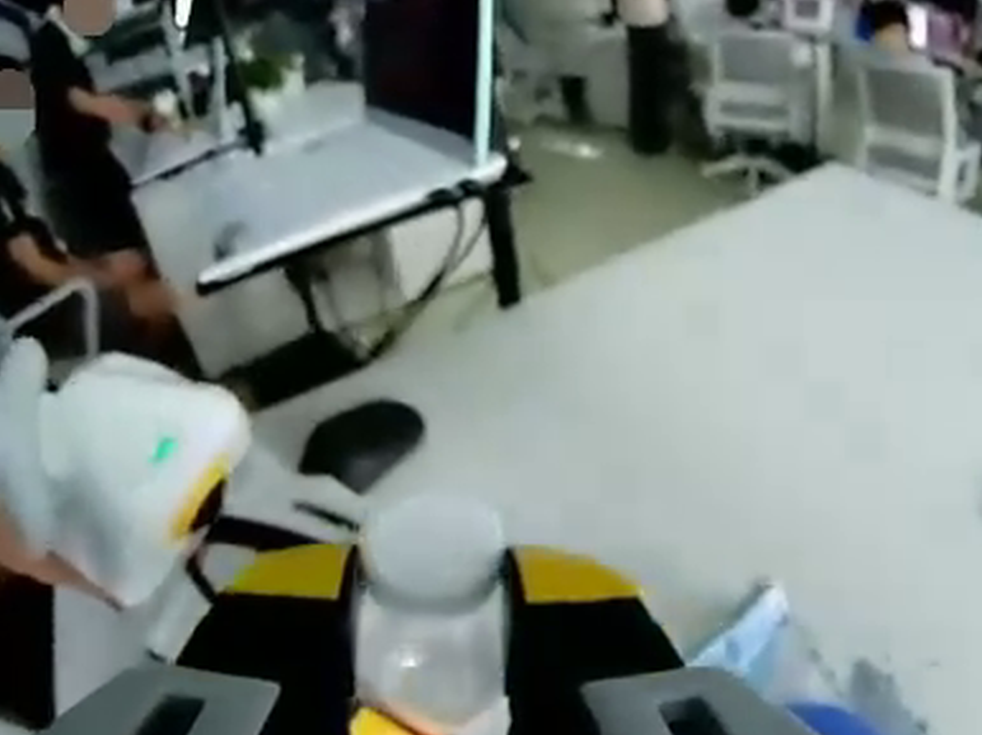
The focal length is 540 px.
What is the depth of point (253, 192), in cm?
53.5
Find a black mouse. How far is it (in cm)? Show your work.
Position in the image: (354, 446)
Opposite edges: (335, 414), (385, 472)
Apparent size = sqrt((385 - 335)^2 + (472 - 414)^2) = 77 px
Real size ≈ 5.5 cm
Distance from the camera = focal length * real size / apparent size = 540 * 5.5 / 77 = 38.6 cm
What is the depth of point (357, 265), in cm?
206.2
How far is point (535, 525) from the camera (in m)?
0.303
